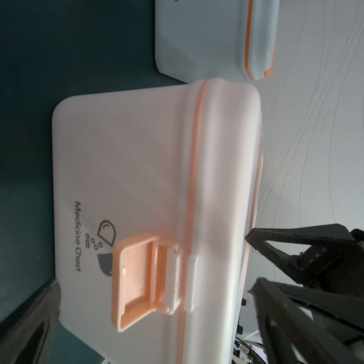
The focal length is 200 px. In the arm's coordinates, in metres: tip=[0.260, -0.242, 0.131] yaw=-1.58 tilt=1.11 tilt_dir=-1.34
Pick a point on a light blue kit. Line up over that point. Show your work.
Light blue kit: at (208, 41)
Spot straight below the gripper: (131, 281)
Offset right in the image: about 0.209 m
Offset up in the image: about 0.160 m
Image right, in the arm's axes = (cos(yaw), sin(yaw)) = (cos(-1.58), sin(-1.58)) = (-0.009, -1.000)
Image up, in the arm's axes = (-sin(yaw), cos(yaw)) = (1.000, -0.009)
Move = offset right * image right + offset up * image up = 0.209 * (-0.009, -1.000) + 0.160 * (1.000, -0.009) = (0.158, -0.210) m
Goal = tip + move = (0.260, -0.242) + (0.158, -0.210) = (0.418, -0.452) m
Distance to move = sqrt(0.158^2 + (-0.210)^2) = 0.263 m
Lined up already (within 0.02 m)? 0.263 >= 0.02, so no
